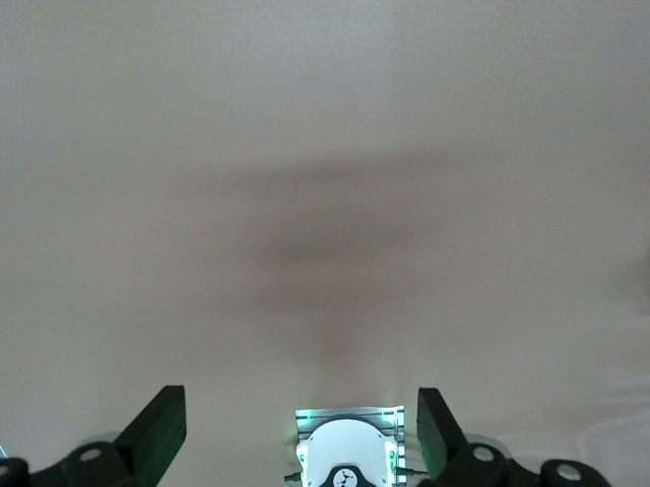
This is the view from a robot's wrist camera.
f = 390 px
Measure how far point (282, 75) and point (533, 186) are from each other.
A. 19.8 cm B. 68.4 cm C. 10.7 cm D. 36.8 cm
D
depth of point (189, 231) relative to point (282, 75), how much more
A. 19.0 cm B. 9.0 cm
B
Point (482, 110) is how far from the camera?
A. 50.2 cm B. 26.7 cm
A
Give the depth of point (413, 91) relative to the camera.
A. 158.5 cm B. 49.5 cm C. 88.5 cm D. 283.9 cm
B
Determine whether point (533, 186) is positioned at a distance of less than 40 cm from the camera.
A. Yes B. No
B
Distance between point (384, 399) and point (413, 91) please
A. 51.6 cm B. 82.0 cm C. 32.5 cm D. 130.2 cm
A
